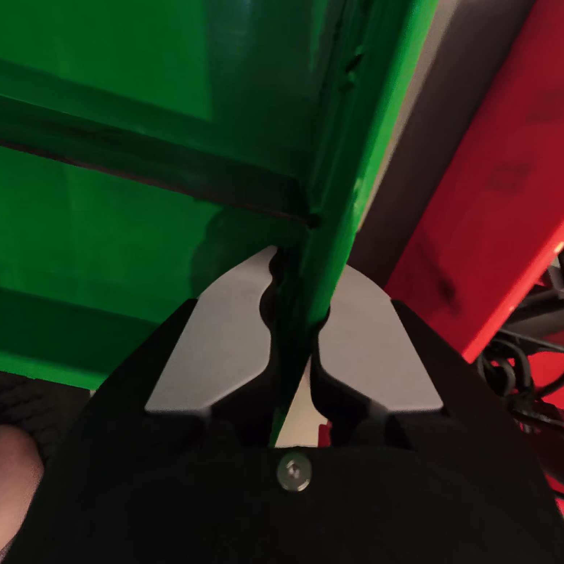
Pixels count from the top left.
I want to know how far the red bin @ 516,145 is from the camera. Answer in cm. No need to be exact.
10

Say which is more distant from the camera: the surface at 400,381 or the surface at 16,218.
surface at 16,218

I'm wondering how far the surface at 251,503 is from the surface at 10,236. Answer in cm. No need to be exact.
23

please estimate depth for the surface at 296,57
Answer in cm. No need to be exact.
13

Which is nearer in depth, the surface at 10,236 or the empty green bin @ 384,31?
empty green bin @ 384,31

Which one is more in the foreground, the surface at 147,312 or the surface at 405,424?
surface at 405,424

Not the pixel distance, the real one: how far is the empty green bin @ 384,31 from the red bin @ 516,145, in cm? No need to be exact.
7

